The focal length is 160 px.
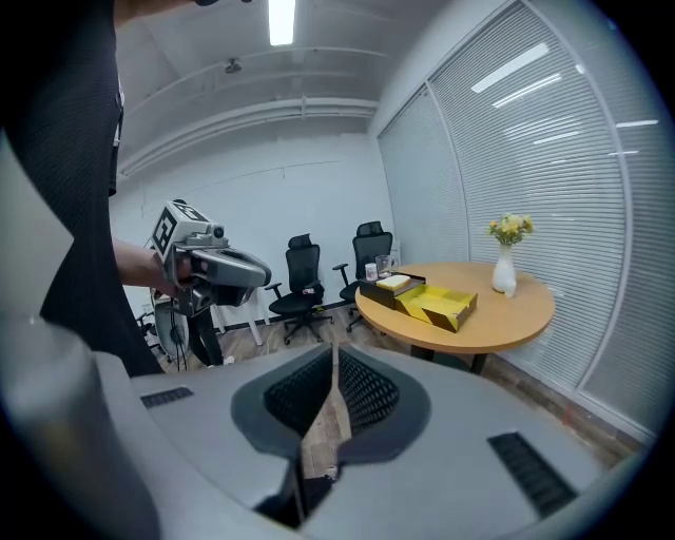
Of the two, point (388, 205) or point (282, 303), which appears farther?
point (388, 205)

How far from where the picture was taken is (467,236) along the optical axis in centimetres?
106.3

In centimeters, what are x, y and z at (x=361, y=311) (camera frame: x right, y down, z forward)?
(9.8, 19.5, 65.1)

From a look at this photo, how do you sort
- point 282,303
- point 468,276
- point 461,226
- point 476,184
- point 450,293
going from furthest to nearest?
point 282,303 > point 461,226 > point 476,184 > point 468,276 > point 450,293

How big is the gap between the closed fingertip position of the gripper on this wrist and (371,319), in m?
0.497

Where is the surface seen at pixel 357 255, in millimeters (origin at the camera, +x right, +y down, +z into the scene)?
(246, -128, 2040)

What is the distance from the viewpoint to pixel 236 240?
1981 mm

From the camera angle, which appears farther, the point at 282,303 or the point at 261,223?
the point at 261,223

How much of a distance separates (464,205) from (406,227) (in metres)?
0.881

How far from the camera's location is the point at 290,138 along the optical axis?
1913 mm

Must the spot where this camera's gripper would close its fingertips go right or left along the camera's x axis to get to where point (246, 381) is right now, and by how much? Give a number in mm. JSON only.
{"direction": "left", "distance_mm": 29}

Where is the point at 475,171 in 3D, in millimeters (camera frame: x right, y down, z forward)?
(1003, -690, 843)

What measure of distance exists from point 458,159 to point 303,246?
1.811 metres

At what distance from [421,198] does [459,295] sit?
1.352 m

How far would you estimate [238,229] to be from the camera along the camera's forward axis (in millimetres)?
1970

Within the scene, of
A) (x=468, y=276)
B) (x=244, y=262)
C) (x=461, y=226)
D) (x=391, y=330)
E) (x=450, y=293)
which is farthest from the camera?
(x=461, y=226)

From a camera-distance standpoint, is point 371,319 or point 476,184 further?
point 476,184

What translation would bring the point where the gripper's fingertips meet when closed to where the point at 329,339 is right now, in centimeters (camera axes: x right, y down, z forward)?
(-8.5, 75.3, 154.0)

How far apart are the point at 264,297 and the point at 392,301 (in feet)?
6.601

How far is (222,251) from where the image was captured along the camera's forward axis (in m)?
0.200

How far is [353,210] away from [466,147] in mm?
1536

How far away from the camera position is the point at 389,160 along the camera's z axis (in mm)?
1844

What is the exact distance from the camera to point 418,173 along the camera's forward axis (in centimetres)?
143.3

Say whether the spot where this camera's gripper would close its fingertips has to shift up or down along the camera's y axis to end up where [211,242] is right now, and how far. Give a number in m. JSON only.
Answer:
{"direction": "up", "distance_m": 0.088}

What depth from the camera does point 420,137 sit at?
1.219 metres

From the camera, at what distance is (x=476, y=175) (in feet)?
2.781

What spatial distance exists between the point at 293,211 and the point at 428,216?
1.661 m
